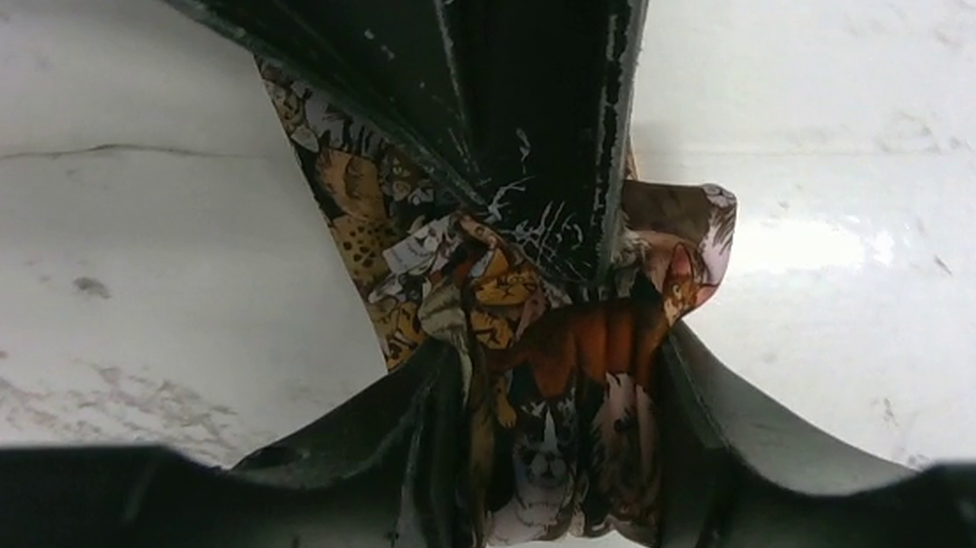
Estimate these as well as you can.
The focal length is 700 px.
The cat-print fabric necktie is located one inch from the end effector's fingertips.
